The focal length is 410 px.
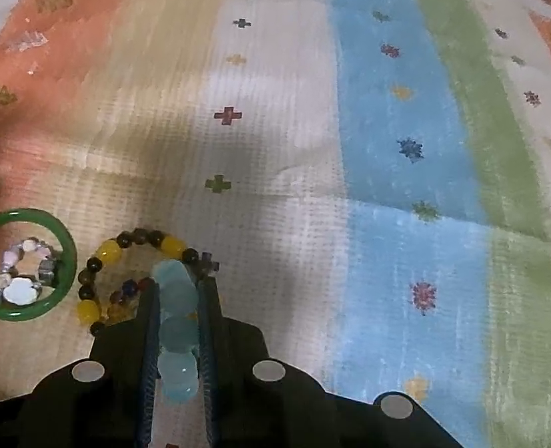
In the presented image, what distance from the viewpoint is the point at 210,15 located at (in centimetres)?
33.7

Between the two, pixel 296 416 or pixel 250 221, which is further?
pixel 250 221

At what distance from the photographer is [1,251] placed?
0.212m

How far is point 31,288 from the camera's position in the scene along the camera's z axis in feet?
0.684

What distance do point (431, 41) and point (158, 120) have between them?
0.979ft

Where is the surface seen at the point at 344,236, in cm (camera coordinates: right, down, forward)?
(4.4, 0.8, 25.9)

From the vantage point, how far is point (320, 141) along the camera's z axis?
291 mm

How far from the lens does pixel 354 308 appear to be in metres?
0.241

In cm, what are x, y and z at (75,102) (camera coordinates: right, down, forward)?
(-14.7, -9.1, 27.1)

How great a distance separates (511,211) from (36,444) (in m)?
0.346

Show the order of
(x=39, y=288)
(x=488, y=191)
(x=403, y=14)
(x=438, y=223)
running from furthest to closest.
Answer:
(x=403, y=14)
(x=488, y=191)
(x=438, y=223)
(x=39, y=288)

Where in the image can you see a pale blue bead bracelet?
(176,326)

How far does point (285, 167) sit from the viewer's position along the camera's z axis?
275 millimetres

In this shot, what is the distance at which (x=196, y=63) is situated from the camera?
307 mm

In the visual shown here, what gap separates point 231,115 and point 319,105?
70mm

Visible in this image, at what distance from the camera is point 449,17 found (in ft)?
1.373

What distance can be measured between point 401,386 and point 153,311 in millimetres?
181

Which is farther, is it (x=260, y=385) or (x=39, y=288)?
(x=39, y=288)

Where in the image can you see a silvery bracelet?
[18, 280]
